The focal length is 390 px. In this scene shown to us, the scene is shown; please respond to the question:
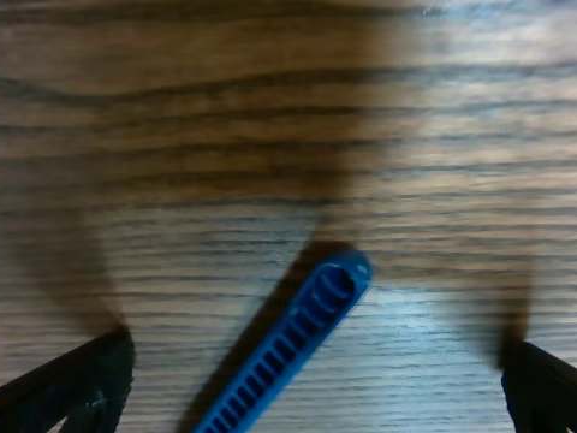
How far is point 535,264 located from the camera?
0.079 meters

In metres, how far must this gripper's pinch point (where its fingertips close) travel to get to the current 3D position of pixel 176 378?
0.036

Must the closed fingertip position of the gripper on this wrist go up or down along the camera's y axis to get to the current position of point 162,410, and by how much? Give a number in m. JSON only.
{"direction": "down", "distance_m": 0.019}

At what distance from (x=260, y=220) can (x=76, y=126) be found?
0.037m

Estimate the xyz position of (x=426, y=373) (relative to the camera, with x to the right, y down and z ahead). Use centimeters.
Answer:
(3.5, 4.0, 9.6)

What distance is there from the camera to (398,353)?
93 millimetres

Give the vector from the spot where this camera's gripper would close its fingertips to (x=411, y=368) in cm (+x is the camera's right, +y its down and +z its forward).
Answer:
(2.5, 0.4, 0.0)

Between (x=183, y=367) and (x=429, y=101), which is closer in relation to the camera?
(x=429, y=101)

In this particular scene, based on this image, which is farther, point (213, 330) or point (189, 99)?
point (213, 330)

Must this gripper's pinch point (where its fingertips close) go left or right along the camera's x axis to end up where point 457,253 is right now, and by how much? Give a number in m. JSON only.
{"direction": "right", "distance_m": 0.029}

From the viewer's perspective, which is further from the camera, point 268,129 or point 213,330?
point 213,330

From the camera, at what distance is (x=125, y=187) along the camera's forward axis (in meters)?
0.078

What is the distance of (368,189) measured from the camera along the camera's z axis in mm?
74

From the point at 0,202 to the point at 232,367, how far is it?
2.44 inches

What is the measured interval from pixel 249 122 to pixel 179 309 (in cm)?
4.7

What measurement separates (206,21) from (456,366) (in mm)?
93

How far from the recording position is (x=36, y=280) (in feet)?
0.296

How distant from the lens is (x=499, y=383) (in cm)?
9.6

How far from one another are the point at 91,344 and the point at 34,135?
45 millimetres

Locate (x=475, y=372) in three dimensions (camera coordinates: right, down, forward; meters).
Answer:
(0.047, 0.039, 0.095)

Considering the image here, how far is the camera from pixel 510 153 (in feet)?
0.225

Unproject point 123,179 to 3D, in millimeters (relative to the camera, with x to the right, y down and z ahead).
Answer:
(-31, -7, 77)

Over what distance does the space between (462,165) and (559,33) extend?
25mm

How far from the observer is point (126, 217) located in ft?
0.265

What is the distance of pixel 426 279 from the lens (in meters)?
0.083
